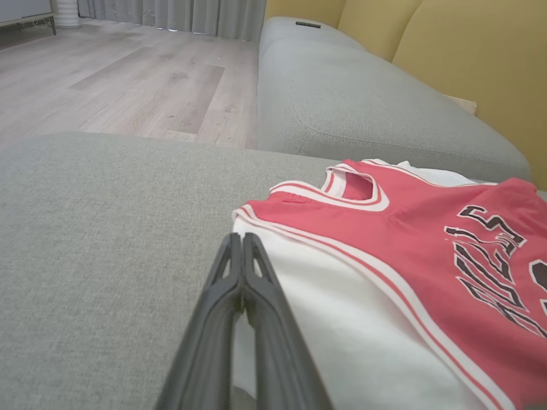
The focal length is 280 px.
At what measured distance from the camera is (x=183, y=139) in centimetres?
110.2

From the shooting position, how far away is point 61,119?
1.050 metres

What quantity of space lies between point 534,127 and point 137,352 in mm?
934

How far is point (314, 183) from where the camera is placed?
12.03 inches

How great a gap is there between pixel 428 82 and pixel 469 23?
21.3cm

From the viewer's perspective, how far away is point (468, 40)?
975 mm

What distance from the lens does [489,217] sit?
0.273 meters

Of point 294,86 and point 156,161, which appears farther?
point 294,86

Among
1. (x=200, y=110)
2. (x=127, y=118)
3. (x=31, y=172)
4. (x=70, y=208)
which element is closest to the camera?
(x=70, y=208)

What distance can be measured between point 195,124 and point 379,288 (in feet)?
4.013

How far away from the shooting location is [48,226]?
190 millimetres

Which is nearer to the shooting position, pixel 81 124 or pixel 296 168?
pixel 296 168

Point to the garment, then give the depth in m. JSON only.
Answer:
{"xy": [417, 257], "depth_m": 0.197}

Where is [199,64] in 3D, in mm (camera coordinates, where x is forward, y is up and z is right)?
(2050, 1044, -552)

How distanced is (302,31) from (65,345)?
1748mm

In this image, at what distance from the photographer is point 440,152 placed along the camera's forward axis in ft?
1.931

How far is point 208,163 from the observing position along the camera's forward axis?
0.307m

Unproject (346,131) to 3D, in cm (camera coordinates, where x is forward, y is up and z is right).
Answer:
(56.4, 14.1, 13.8)
